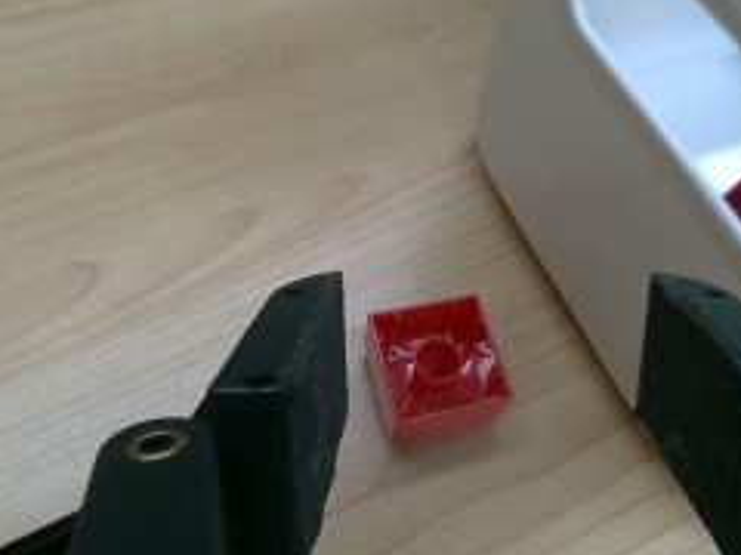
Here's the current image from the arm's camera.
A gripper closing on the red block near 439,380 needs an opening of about 3.4 centimetres.
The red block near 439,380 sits 17.1 centimetres from the camera.
